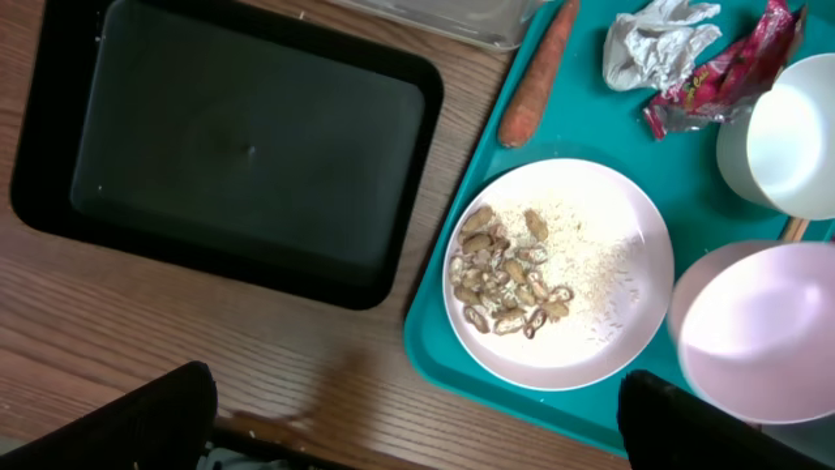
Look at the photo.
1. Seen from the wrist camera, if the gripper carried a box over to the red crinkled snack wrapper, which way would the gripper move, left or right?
right
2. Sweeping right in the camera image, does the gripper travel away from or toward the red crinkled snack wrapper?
toward
